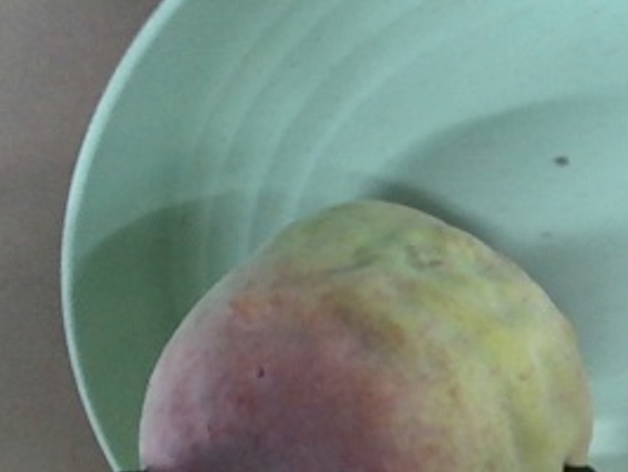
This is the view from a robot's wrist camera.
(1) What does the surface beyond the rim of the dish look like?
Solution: It is a plain, grayish-brown surface.
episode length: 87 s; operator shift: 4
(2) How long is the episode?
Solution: The episode is 87 seconds long.
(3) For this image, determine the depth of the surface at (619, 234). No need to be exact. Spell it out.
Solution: One hundred eighty-six millimetres
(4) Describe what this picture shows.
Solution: A round fruit with reddish-purple and yellow-green skin sits in a pale green dish, seen from close up.
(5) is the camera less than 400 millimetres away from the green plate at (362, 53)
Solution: Yes
